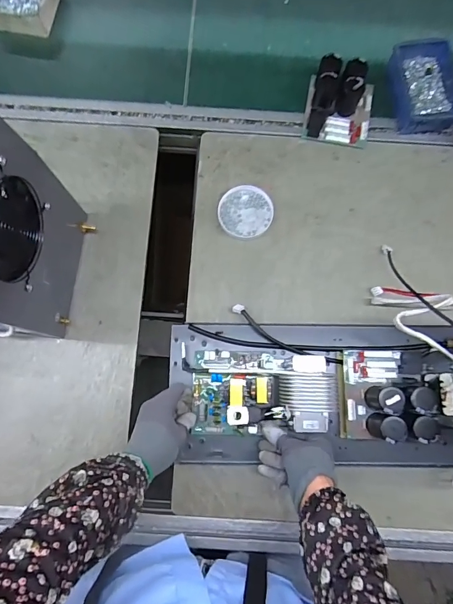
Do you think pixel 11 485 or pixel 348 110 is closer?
pixel 11 485

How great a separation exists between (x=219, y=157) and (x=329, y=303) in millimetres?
305

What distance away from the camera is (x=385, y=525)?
1.823 feet

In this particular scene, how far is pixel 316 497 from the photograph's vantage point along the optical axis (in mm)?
429

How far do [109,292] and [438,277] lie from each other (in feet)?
1.720

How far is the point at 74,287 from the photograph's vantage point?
0.613m

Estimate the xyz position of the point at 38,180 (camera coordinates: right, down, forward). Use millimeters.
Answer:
(-224, -145, 467)

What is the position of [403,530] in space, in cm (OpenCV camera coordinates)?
(24.7, 32.1, 54.8)

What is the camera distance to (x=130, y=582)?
0.418 m

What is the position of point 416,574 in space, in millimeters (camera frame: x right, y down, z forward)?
(589, 844, 1210)

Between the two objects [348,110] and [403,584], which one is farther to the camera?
[403,584]

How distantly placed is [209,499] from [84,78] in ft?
2.510

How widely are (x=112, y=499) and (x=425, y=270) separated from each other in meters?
0.554

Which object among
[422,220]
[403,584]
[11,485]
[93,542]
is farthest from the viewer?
[403,584]

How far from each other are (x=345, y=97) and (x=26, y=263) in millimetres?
554

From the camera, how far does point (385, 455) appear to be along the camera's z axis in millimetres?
571

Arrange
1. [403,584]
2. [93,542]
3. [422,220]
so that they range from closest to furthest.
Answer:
[93,542] < [422,220] < [403,584]

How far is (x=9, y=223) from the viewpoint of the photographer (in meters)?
0.417

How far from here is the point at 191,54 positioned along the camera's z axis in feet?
2.292

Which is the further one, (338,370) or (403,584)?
(403,584)

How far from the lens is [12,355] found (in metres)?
0.596

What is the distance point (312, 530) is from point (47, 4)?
2.967ft

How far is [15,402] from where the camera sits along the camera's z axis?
580 millimetres
